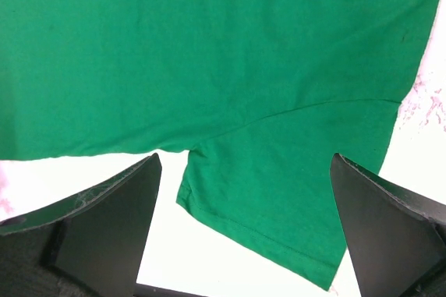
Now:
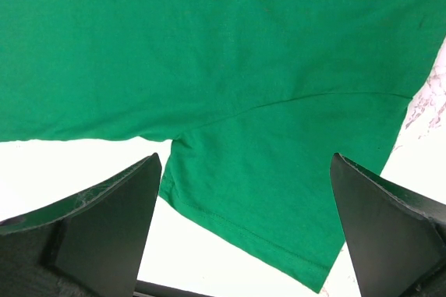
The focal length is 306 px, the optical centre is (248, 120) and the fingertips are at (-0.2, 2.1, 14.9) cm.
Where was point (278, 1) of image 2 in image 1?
[279, 24]
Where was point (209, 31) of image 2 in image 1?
[220, 53]
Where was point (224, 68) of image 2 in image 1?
[235, 84]
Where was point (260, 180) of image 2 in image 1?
[270, 184]
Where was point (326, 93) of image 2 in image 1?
[325, 102]
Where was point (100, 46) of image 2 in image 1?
[125, 70]
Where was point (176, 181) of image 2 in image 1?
[193, 188]
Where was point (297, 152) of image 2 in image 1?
[302, 157]
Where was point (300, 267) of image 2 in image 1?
[309, 267]
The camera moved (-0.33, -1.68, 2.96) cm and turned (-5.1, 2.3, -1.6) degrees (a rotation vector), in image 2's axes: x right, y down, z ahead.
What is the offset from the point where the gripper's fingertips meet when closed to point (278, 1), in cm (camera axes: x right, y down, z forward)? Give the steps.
Same point in image 1: (279, 24)
Lens distortion: small
Without the rotation = (279, 24) rotated by (5.1, -2.3, 1.6) degrees = (271, -6)
Shift in x = 271 − 278 = -7 px, too small to triangulate
Depth by eye ≈ 23.2 cm
Right of the camera = (x − centre x) × depth ÷ focal length = (278 − 248) × 23.2 ÷ 306 = 2.3 cm
Down from the camera = (y − centre y) × depth ÷ focal length = (1 − 120) × 23.2 ÷ 306 = -9.0 cm
Offset = (right, down, depth) − fingertips = (2.3, -9.0, 23.2) − (-0.2, 2.1, 14.9) = (2.5, -11.1, 8.3) cm
Is that point where the fingertips would close? no
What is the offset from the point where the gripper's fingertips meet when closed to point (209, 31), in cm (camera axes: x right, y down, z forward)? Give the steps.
Same point in image 1: (220, 53)
Lens distortion: small
Without the rotation = (220, 53) rotated by (5.1, -2.3, 1.6) degrees = (209, 22)
Shift in y = 22 − 31 = -9 px, too small to triangulate
Depth by eye ≈ 25.5 cm
Right of the camera = (x − centre x) × depth ÷ focal length = (209 − 248) × 25.5 ÷ 306 = -3.2 cm
Down from the camera = (y − centre y) × depth ÷ focal length = (31 − 120) × 25.5 ÷ 306 = -7.4 cm
Offset = (right, down, depth) − fingertips = (-3.2, -7.4, 25.5) − (-0.2, 2.1, 14.9) = (-3.0, -9.5, 10.6) cm
Is that point where the fingertips would close? no
